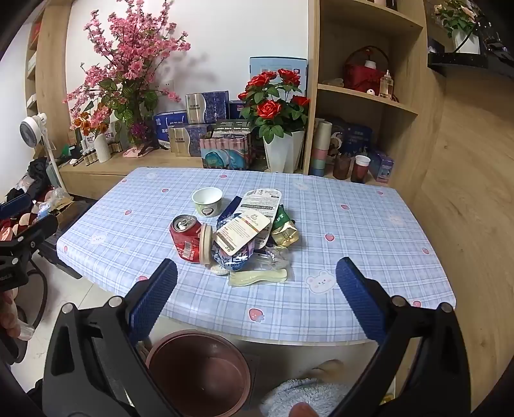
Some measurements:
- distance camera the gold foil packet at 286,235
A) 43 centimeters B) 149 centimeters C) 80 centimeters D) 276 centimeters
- A
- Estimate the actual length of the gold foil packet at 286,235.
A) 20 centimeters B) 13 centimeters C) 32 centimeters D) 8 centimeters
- D
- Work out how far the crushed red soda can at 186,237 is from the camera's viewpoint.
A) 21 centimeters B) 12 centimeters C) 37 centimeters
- C
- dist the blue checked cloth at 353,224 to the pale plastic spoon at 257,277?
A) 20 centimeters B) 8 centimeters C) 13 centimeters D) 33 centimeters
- D
